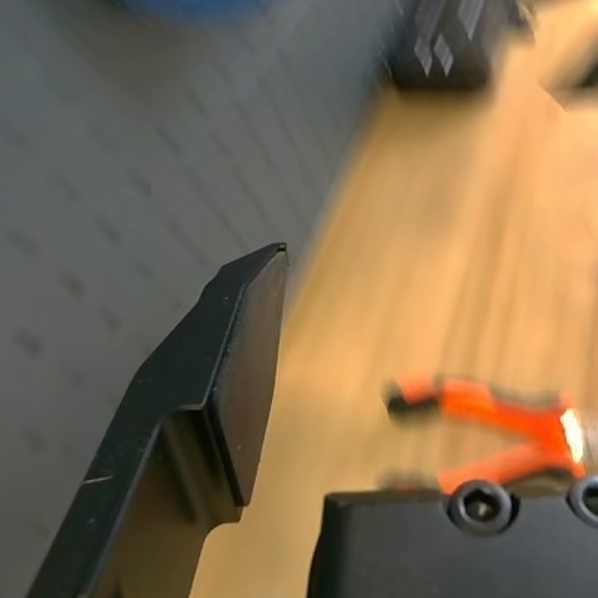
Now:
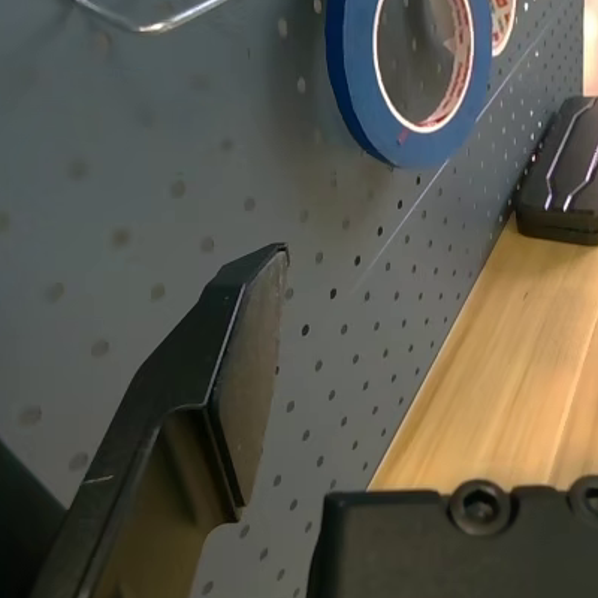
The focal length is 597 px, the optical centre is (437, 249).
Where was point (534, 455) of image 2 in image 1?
[424, 331]
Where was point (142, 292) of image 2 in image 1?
out of view
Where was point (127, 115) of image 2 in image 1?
out of view
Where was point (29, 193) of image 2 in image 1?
out of view
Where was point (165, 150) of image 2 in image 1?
out of view
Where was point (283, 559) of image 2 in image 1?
hidden
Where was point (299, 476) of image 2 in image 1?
hidden
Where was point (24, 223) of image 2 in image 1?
out of view
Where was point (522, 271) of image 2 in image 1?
[406, 141]
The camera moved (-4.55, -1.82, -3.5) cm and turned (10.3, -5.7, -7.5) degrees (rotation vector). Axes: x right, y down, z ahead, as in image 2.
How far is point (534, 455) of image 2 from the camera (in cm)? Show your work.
In image 1: (424, 331)
Lens distortion: small
Without the rotation = (424, 331) rotated by (-10.3, 5.7, 7.5) degrees = (466, 446)
Shift in x = 466 − 534 = -68 px
Pixels from centre = 466 − 437 = 29 px
Depth = (focal length × move right − pixels from centre × move ahead) / shift = (597 × (-4.55) − 29 × (-3.5)) / (-68) = (-2716.35 − (-101.5)) / (-68) = -2614.85 / (-68) = 38.5 cm
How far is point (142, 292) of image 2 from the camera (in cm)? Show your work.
In image 1: out of view, so can't triangulate
Depth ≈ 19.2 cm
